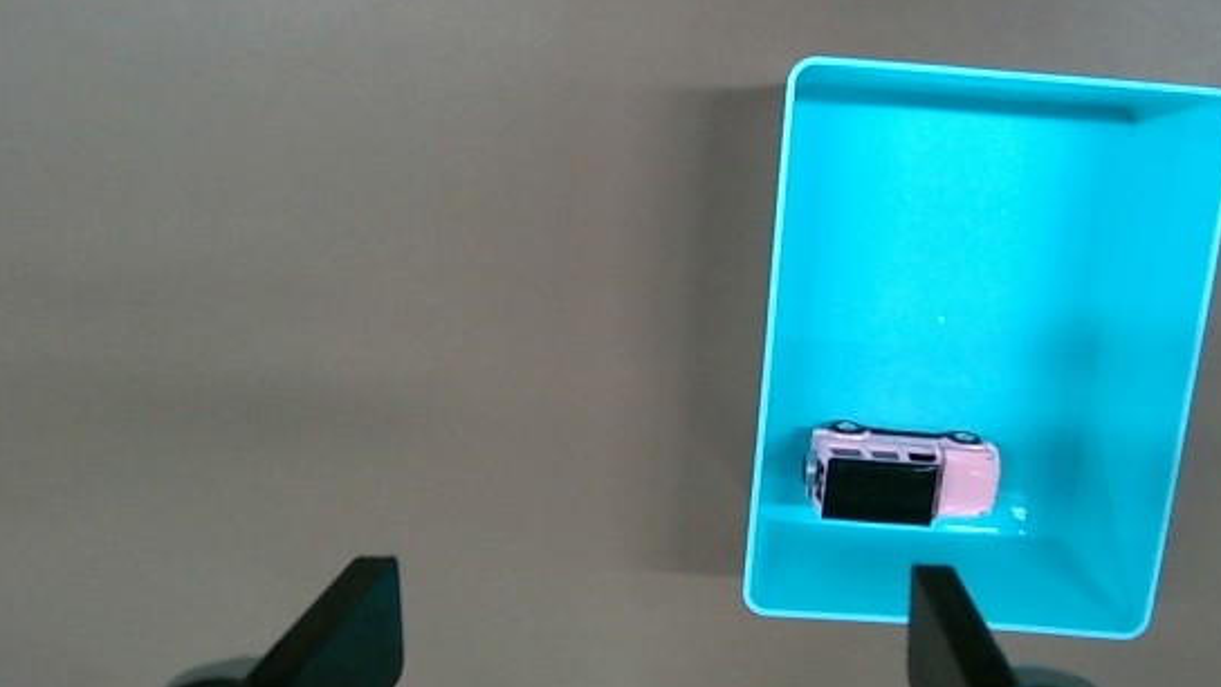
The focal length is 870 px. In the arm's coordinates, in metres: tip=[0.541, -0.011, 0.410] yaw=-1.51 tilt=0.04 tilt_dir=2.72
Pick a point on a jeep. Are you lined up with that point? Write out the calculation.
Jeep: at (903, 474)
Spot straight below the gripper: (709, 260)
Gap right in the picture ≈ 0.117 m
Gap up in the picture ≈ -0.124 m
Picture right, in the arm's axes = (cos(yaw), sin(yaw)) = (cos(-1.51), sin(-1.51)) = (0.061, -0.998)
Picture up, in the arm's axes = (-sin(yaw), cos(yaw)) = (0.998, 0.061)
Move = gap right × picture right + gap up × picture up = 0.117 × (0.061, -0.998) + (-0.124) × (0.998, 0.061) = (-0.117, -0.124) m
New position = tip + move = (0.541, -0.011) + (-0.117, -0.124) = (0.424, -0.135) m
Length of the move = √((-0.117)² + (-0.124)²) = 0.170 m
Lined up (within 0.02 m)? 0.170 ≥ 0.02, so no
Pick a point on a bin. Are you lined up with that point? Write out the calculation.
Bin: at (1183, 355)
Spot straight below the gripper: (709, 260)
Gap right in the picture ≈ 0.269 m
Gap up in the picture ≈ -0.045 m
Picture right, in the arm's axes = (cos(yaw), sin(yaw)) = (cos(-1.51), sin(-1.51)) = (0.061, -0.998)
Picture up, in the arm's axes = (-sin(yaw), cos(yaw)) = (0.998, 0.061)
Move = gap right × picture right + gap up × picture up = 0.269 × (0.061, -0.998) + (-0.045) × (0.998, 0.061) = (-0.029, -0.271) m
New position = tip + move = (0.541, -0.011) + (-0.029, -0.271) = (0.512, -0.282) m
Length of the move = √((-0.029)² + (-0.271)²) = 0.273 m
Lined up (within 0.02 m)? 0.273 ≥ 0.02, so no
